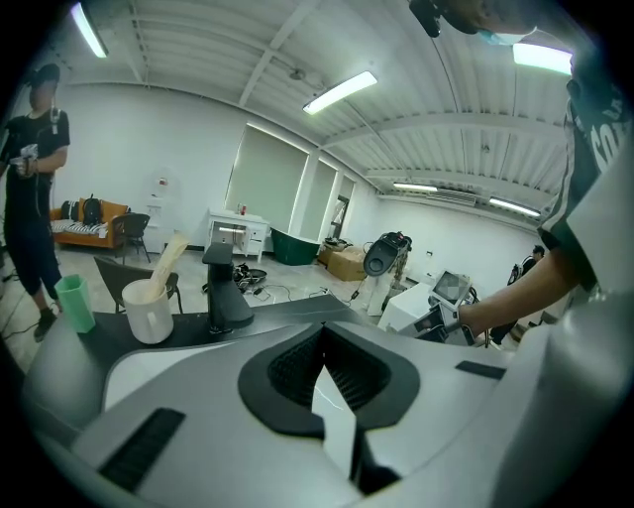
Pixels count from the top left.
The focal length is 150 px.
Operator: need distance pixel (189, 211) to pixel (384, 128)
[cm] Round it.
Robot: 359 cm
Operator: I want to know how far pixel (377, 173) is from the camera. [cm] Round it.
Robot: 389 cm
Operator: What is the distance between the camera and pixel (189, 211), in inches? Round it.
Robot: 83 in
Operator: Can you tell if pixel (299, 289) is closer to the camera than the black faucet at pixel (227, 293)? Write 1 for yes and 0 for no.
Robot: 0
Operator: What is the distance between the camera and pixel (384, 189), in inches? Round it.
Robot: 195 in
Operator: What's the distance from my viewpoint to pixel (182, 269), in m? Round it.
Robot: 1.64 m
